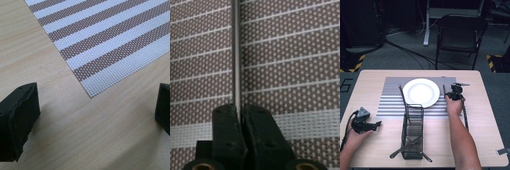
1. Is the separation between the spot at pixel (266, 48) and the camera under 20 centimeters?
yes
2. Using depth, how far is the spot at pixel (275, 111) from the knife at (235, 35) in cm? No need to be exact.
approx. 4 centimeters
3. Measure the straight-line distance from the spot at pixel (312, 121) to the spot at pixel (267, 49). (in cm) No need to be exact.
approx. 4 centimeters
4. Find the real distance, not the image one, between the spot at pixel (266, 48) and the spot at pixel (256, 141). (in cm) No need to be exact.
approx. 6 centimeters
